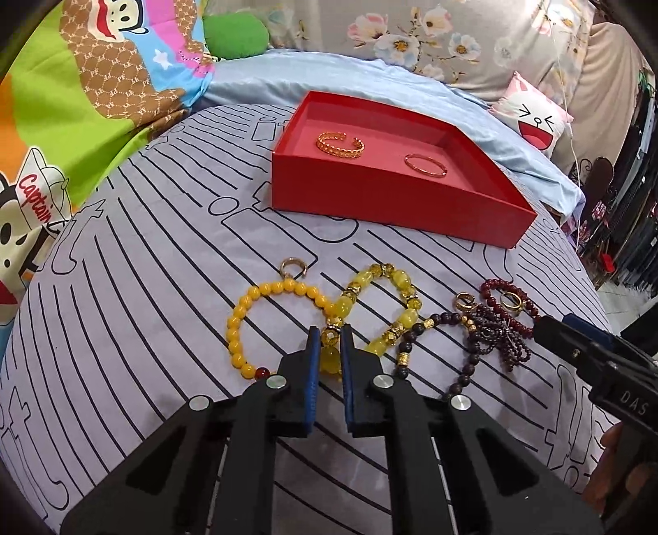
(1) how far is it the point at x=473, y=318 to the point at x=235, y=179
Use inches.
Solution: Straight line: 9.1 inches.
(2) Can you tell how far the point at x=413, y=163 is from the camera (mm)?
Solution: The point at x=413, y=163 sits about 293 millimetres away.
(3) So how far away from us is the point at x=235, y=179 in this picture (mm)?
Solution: The camera is 215 millimetres from the point at x=235, y=179.
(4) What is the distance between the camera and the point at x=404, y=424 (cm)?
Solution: I'd estimate 5.5 centimetres.
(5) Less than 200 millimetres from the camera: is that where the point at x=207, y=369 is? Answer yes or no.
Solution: yes
